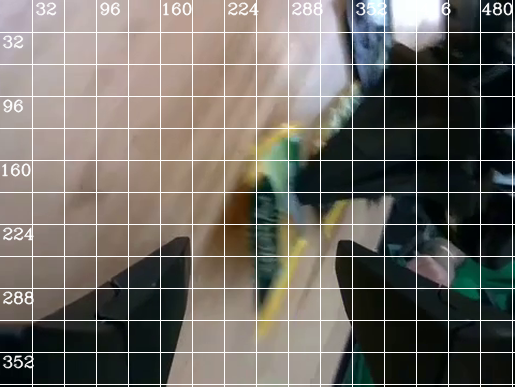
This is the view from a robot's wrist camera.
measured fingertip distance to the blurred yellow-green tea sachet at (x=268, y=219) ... 4.1cm
